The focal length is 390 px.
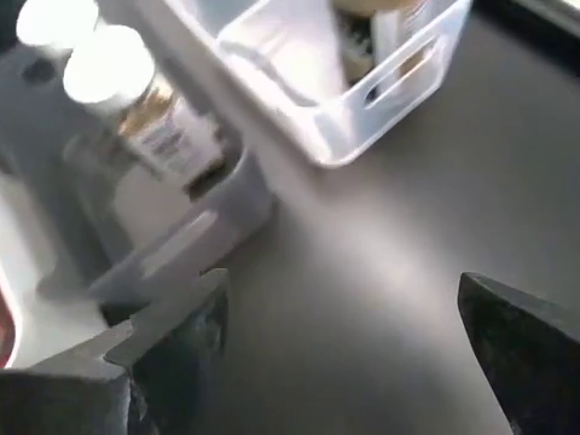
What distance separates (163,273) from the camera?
9.45 inches

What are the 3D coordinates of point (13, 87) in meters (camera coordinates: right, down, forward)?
(-0.202, -0.095, 0.300)

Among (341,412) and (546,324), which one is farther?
(341,412)

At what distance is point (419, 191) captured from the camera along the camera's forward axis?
0.864 ft

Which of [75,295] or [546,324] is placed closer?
[546,324]

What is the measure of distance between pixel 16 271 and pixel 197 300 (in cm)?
20.5

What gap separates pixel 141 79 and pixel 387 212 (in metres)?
0.166

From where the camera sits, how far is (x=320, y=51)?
319mm

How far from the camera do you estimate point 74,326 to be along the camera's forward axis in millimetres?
249

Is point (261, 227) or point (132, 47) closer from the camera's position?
point (132, 47)

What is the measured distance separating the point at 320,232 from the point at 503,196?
12.2cm

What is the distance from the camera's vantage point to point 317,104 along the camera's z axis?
0.992 ft

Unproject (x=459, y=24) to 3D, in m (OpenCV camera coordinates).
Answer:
(0.101, -0.114, 0.229)

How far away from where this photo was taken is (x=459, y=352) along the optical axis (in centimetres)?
22.6

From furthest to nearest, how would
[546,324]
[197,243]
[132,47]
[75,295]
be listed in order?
[75,295] → [197,243] → [132,47] → [546,324]

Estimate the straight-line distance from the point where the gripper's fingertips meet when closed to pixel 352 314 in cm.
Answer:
14.8

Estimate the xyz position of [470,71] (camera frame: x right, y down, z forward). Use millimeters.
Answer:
(133, -107, 283)

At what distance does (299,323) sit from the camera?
0.254 meters

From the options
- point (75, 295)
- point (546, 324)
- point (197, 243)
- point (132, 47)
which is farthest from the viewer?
point (75, 295)

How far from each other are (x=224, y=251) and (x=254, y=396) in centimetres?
9.5

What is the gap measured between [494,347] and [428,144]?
8.25 inches

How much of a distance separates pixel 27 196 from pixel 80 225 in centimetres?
5.4

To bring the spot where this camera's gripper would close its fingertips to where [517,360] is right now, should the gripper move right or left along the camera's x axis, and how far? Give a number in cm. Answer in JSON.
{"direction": "right", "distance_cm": 3.0}

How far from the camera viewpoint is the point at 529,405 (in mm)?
75

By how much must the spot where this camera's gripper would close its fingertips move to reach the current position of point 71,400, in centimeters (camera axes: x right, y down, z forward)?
(-4.2, 0.1, -6.1)

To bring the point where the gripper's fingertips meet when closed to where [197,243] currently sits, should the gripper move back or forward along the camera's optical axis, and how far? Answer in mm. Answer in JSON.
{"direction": "forward", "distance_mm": 129}

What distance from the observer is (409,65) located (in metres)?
0.230
